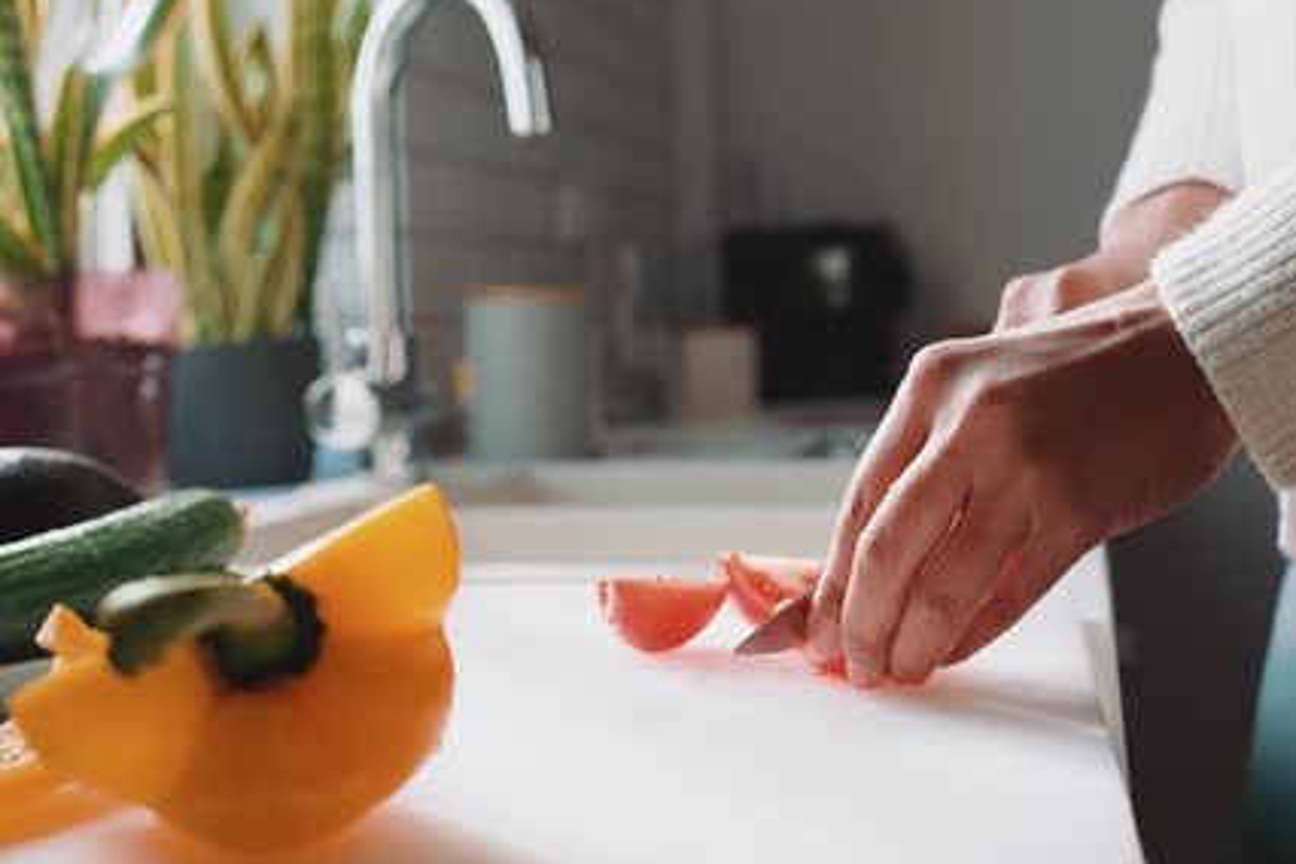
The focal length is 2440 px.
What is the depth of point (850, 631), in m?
1.023
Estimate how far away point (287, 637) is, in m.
0.864
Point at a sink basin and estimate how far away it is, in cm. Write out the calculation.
Location: (585, 509)
Opposite edges: (250, 515), (835, 503)
Span in the image = √((835 − 250)² + (515 − 503)²) = 585 px
True span ≈ 38.6 cm
Depth = focal length × true span / span in the image = 2440 × 38.6 / 585 = 161.0 cm
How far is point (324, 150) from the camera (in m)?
1.731
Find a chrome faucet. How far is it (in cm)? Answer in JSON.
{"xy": [381, 190], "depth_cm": 162.0}
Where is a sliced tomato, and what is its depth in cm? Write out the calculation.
Location: (658, 609)
Opposite edges: (606, 613), (722, 606)
Span in the image = √((722 − 606)² + (613 − 606)²) = 116 px
True span ≈ 5.1 cm
Depth = focal length × true span / span in the image = 2440 × 5.1 / 116 = 107.3 cm
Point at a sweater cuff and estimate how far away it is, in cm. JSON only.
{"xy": [1254, 357], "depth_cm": 101.0}
